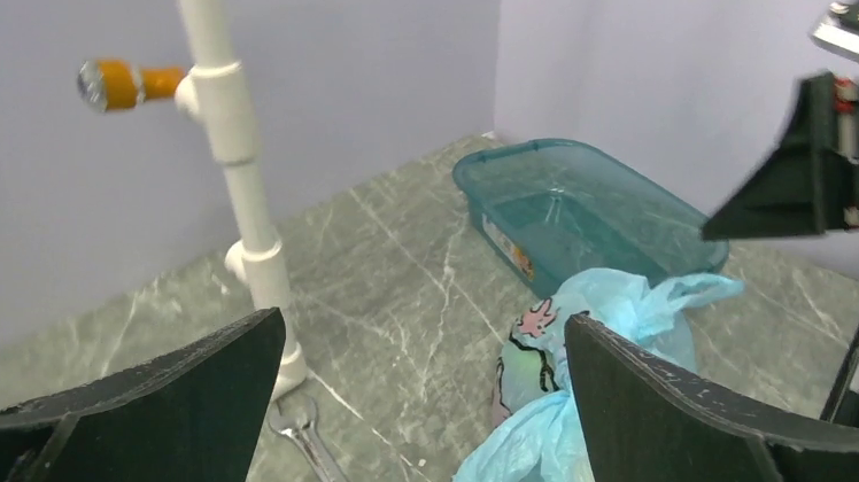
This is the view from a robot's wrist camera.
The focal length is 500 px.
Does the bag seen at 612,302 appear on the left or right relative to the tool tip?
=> Right
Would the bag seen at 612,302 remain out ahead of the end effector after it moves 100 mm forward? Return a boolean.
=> True
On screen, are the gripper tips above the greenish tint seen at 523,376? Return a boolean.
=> True
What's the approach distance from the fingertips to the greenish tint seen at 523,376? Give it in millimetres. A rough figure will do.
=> 122 mm
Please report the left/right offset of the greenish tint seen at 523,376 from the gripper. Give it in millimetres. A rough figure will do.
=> 76 mm right
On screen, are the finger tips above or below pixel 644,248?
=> Below
